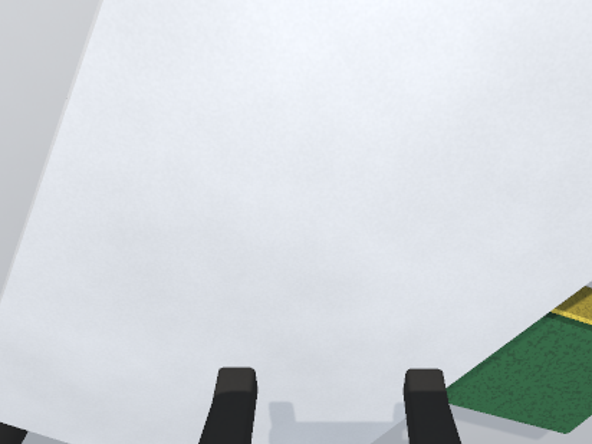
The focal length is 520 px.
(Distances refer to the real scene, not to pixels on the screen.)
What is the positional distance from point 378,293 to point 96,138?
0.249 ft

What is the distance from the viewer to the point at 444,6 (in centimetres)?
9.4

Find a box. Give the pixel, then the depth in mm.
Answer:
[347, 174], 115 mm

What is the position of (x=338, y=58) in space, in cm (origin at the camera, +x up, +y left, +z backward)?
(3.0, -0.8, -10.1)

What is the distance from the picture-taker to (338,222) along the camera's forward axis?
123 mm

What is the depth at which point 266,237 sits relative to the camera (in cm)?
12.7

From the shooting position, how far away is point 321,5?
96 millimetres

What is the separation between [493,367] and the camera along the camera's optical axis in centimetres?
20.8

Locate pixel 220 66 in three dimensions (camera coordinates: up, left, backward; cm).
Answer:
(2.9, 1.4, -10.3)

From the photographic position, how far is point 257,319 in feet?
0.472

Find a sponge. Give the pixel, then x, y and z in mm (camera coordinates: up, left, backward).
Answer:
(562,364), at (-58, -110, -204)

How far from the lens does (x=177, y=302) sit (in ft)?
0.466

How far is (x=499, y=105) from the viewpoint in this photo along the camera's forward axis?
0.103 metres
